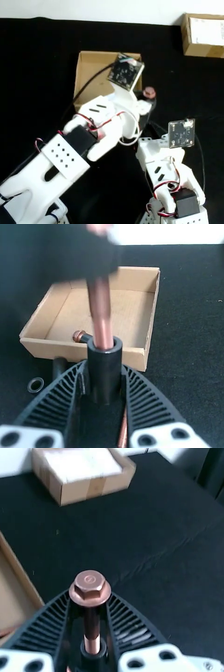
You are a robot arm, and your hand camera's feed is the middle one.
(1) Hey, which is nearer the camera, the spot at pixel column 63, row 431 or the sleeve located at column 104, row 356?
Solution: The spot at pixel column 63, row 431, by the look of it.
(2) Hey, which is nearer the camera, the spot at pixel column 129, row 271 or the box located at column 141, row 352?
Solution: The box located at column 141, row 352, by the look of it.
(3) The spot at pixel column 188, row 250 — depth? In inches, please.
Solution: The depth is 15.4 inches.
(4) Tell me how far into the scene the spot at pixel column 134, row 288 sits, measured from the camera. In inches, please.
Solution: Its depth is about 13.3 inches.
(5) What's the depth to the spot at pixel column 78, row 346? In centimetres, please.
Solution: Maybe 24.7 centimetres.
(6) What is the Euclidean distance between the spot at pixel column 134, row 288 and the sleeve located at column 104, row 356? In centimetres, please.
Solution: Roughly 24.7 centimetres.
